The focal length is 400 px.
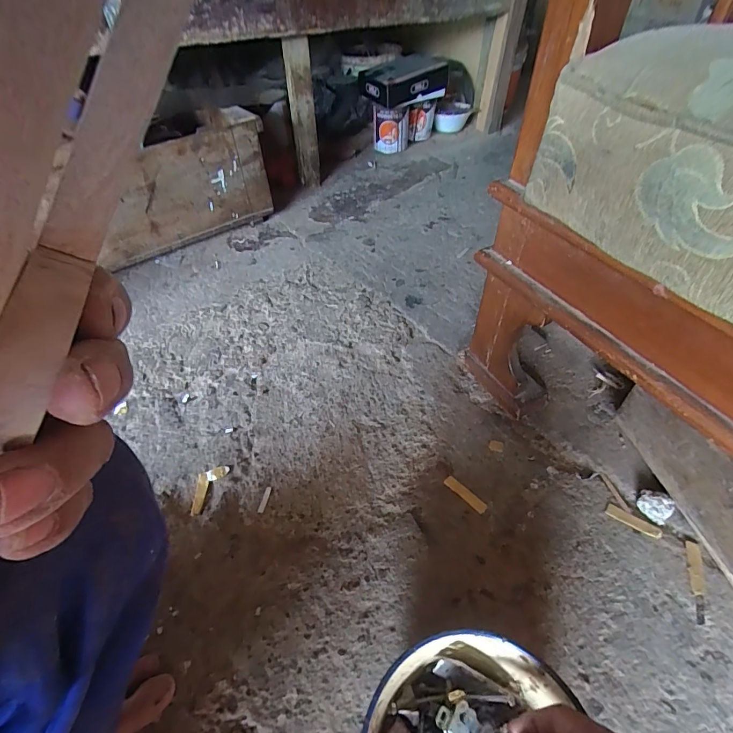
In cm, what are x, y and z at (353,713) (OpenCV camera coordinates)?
(-1.3, 33.1, 38.5)

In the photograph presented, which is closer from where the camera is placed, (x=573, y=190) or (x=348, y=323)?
(x=573, y=190)

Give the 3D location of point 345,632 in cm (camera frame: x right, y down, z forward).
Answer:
(-2.2, 28.3, 43.0)

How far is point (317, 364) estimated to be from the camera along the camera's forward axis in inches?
27.42

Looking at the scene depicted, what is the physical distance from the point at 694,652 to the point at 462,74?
1.539 m

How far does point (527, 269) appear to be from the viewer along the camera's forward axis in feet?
1.618

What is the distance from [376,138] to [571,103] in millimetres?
1027

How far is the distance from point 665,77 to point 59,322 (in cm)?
39.8

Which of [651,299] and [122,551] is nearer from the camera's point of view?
[122,551]

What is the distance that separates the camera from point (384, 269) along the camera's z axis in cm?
84.9

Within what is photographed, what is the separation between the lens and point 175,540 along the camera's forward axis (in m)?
0.504

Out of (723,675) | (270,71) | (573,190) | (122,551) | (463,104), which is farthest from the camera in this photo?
(463,104)

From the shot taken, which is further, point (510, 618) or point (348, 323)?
point (348, 323)

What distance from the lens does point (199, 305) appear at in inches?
31.11

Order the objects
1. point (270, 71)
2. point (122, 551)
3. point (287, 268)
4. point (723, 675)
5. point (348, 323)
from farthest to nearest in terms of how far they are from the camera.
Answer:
point (270, 71) > point (287, 268) > point (348, 323) > point (723, 675) > point (122, 551)

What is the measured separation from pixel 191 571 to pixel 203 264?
629 millimetres

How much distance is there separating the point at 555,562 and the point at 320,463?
0.314 m

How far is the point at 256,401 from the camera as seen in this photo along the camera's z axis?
0.646 meters

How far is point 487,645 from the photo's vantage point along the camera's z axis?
1.167 feet

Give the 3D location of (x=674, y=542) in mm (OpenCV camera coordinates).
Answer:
(363, 208, 477)

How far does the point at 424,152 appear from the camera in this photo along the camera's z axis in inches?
49.70

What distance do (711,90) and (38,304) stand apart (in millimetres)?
402

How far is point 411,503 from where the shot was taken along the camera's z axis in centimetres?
52.3
